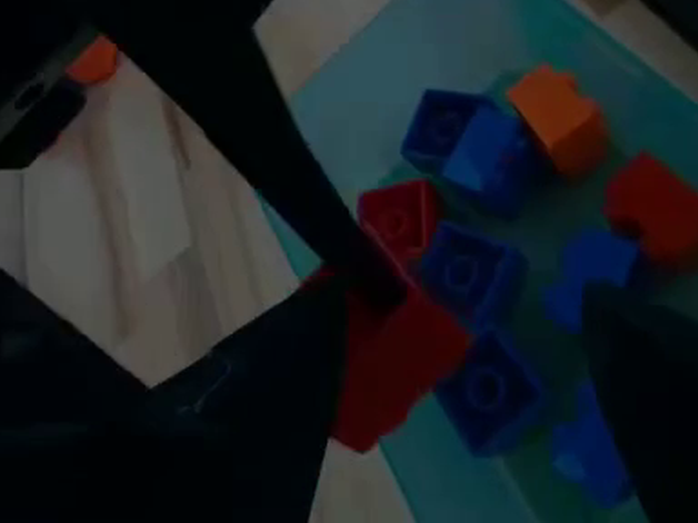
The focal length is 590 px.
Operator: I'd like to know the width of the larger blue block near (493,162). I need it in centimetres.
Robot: approx. 3 centimetres
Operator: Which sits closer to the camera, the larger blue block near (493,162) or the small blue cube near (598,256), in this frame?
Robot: the small blue cube
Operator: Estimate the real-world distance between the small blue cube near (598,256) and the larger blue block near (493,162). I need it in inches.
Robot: approx. 2 inches
